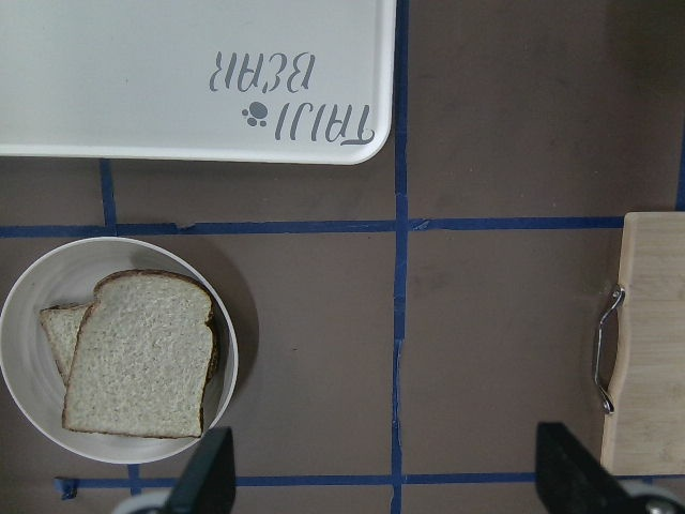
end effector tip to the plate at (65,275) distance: 35.5 cm
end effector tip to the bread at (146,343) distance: 28.2 cm
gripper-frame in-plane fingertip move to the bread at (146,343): left: 16.7 cm and down: 3.4 cm
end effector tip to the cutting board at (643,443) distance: 39.3 cm
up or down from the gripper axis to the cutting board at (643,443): down
